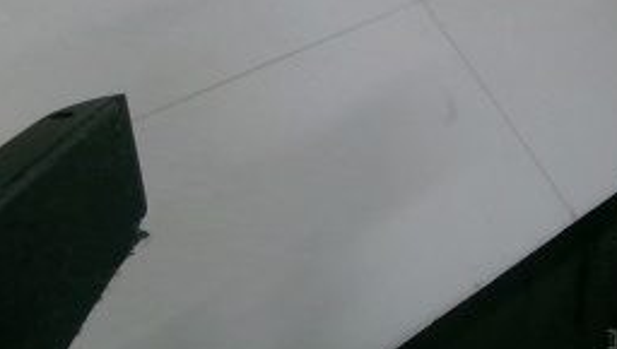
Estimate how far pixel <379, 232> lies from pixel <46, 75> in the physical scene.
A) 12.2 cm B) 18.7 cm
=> A
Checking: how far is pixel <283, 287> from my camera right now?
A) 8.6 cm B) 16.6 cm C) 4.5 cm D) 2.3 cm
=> B
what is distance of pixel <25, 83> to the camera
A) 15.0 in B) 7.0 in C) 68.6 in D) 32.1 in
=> B
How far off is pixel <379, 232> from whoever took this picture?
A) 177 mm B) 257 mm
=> A
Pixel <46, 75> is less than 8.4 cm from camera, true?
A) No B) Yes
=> A
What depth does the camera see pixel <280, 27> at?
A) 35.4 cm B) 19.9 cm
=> B
